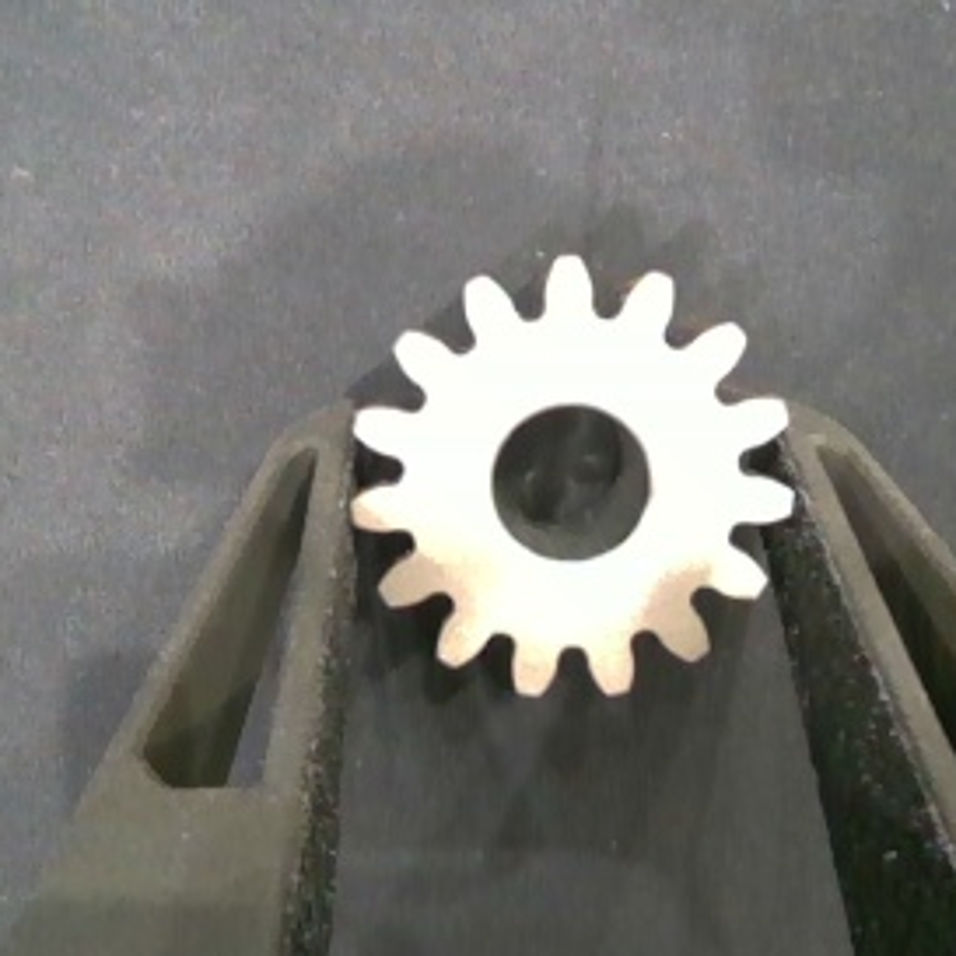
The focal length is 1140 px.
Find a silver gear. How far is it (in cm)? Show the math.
Position in the image: (562, 362)
Opposite edges: (564, 257), (580, 649)
Span in the image = √((580 − 564)² + (649 − 257)²) = 392 px
Actual span ≈ 3.8 cm
Depth = focal length × actual span / span in the image = 1140 × 3.8 / 392 = 11.1 cm
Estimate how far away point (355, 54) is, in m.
0.124
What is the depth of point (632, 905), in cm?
13.8
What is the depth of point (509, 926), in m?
0.139
